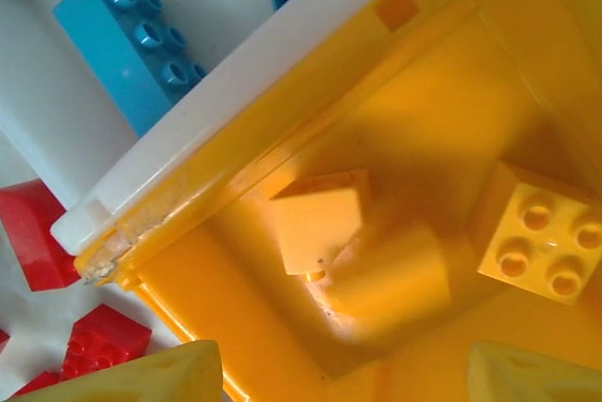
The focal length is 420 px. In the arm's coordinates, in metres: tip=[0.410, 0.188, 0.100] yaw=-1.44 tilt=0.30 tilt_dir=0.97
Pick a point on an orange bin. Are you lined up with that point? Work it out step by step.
Orange bin: pixel (512, 81)
Where the gripper would land: (380, 258)
Offset right in the picture ≈ 0.043 m
Offset up in the picture ≈ 0.061 m
Picture right, in the arm's axes = (cos(yaw), sin(yaw)) = (cos(-1.44), sin(-1.44)) = (0.130, -0.991)
Picture up, in the arm's axes = (-sin(yaw), cos(yaw)) = (0.991, 0.130)
Move = offset right × picture right + offset up × picture up = 0.043 × (0.130, -0.991) + 0.061 × (0.991, 0.130) = (0.066, -0.035) m
New position = tip + move = (0.410, 0.188) + (0.066, -0.035) = (0.476, 0.153) m
Distance to move = √(0.066² + (-0.035)²) = 0.075 m
Lined up (within 0.02 m)? 0.075 ≥ 0.02, so no
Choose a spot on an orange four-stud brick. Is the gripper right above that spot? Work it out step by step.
Orange four-stud brick: pixel (544, 233)
Where the gripper would land: (380, 258)
Offset right in the picture ≈ 0.051 m
Offset up in the picture ≈ 0.017 m
Picture right, in the arm's axes = (cos(yaw), sin(yaw)) = (cos(-1.44), sin(-1.44)) = (0.130, -0.991)
Picture up, in the arm's axes = (-sin(yaw), cos(yaw)) = (0.991, 0.130)
Move = offset right × picture right + offset up × picture up = 0.051 × (0.130, -0.991) + 0.017 × (0.991, 0.130) = (0.023, -0.048) m
New position = tip + move = (0.410, 0.188) + (0.023, -0.048) = (0.433, 0.140) m
Distance to move = √(0.023² + (-0.048)²) = 0.053 m
Lined up (within 0.02 m)? 0.053 ≥ 0.02, so no
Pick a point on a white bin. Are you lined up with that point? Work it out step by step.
White bin: pixel (236, 102)
Where the gripper would land: (380, 258)
Offset right in the picture ≈ -0.026 m
Offset up in the picture ≈ 0.056 m
Picture right, in the arm's axes = (cos(yaw), sin(yaw)) = (cos(-1.44), sin(-1.44)) = (0.130, -0.991)
Picture up, in the arm's axes = (-sin(yaw), cos(yaw)) = (0.991, 0.130)
Move = offset right × picture right + offset up × picture up = -0.026 × (0.130, -0.991) + 0.056 × (0.991, 0.130) = (0.052, 0.033) m
New position = tip + move = (0.410, 0.188) + (0.052, 0.033) = (0.462, 0.221) m
Distance to move = √(0.052² + 0.033²) = 0.062 m
Lined up (within 0.02 m)? 0.062 ≥ 0.02, so no
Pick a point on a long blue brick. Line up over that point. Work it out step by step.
Long blue brick: pixel (129, 48)
Where the gripper would land: (380, 258)
Offset right in the picture ≈ -0.085 m
Offset up in the picture ≈ 0.073 m
Picture right, in the arm's axes = (cos(yaw), sin(yaw)) = (cos(-1.44), sin(-1.44)) = (0.130, -0.991)
Picture up, in the arm's axes = (-sin(yaw), cos(yaw)) = (0.991, 0.130)
Move = offset right × picture right + offset up × picture up = -0.085 × (0.130, -0.991) + 0.073 × (0.991, 0.130) = (0.061, 0.094) m
New position = tip + move = (0.410, 0.188) + (0.061, 0.094) = (0.471, 0.282) m
Distance to move = √(0.061² + 0.094²) = 0.112 m
Lined up to begin with (within 0.02 m)? 0.112 ≥ 0.02, so no
